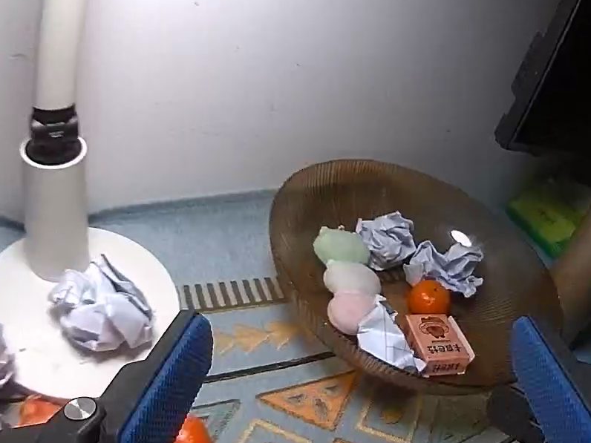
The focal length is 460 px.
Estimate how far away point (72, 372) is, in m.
0.230
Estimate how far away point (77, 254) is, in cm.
28.0
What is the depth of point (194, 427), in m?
0.221
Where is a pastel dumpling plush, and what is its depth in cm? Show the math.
Pixel: (335, 243)
Edge pixels: (313, 245), (364, 245)
Size in the image = 364 - 313 = 51 px
Physical size ≈ 4.7 cm
Depth = focal length · physical size / size in the image = 460 · 4.7 / 51 = 42.4 cm
